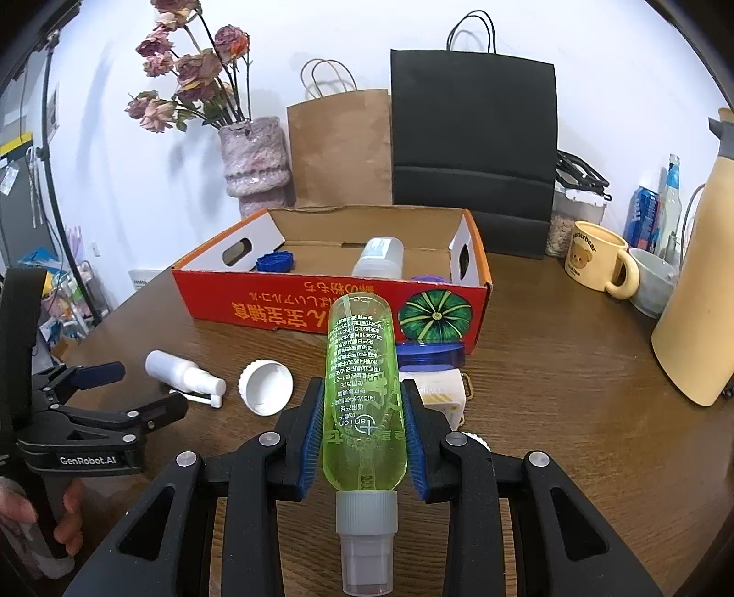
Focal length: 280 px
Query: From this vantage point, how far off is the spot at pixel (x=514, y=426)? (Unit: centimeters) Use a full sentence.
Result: The z-distance from the camera to the spot at pixel (x=514, y=426) is 16.9 cm.
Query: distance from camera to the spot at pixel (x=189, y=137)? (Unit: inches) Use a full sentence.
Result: The spot at pixel (x=189, y=137) lies at roughly 21.0 in from the camera.
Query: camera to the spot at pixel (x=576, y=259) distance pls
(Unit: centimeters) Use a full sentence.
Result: The estimated depth of the spot at pixel (x=576, y=259) from the camera is 31.5 cm.
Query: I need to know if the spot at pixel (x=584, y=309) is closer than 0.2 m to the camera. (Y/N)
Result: N
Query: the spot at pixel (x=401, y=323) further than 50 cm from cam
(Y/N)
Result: N
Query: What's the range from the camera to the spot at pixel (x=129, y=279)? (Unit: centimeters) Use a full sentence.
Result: Relative to the camera, the spot at pixel (x=129, y=279) sits at a depth of 96.3 cm.
